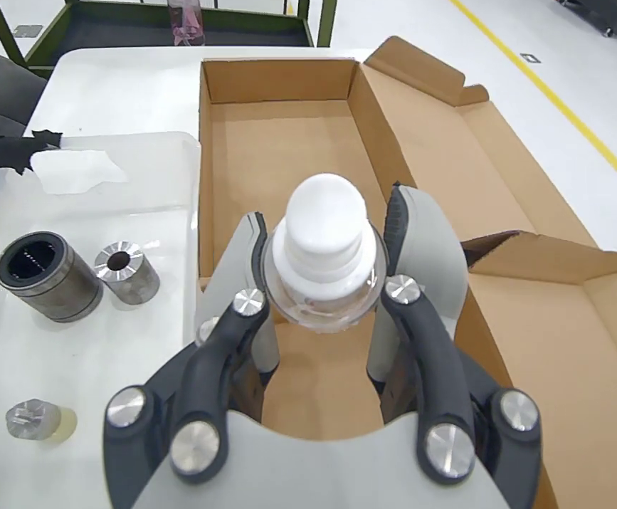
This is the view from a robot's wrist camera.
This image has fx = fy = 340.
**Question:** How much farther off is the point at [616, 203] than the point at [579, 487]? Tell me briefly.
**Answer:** By about 111.3 cm.

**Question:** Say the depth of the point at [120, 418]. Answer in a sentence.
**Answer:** That's 7.5 cm.

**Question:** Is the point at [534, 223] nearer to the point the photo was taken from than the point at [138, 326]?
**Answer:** nope

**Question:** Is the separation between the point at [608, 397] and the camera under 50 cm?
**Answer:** yep

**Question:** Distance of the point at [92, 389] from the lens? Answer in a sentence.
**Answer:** It's roughly 29.7 cm from the lens.

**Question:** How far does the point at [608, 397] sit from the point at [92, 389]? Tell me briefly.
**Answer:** roughly 44.7 cm

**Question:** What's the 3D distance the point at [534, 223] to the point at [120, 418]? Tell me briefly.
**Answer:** Roughly 49.2 cm.

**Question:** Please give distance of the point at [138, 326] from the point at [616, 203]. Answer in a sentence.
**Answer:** The distance is about 184.7 cm.

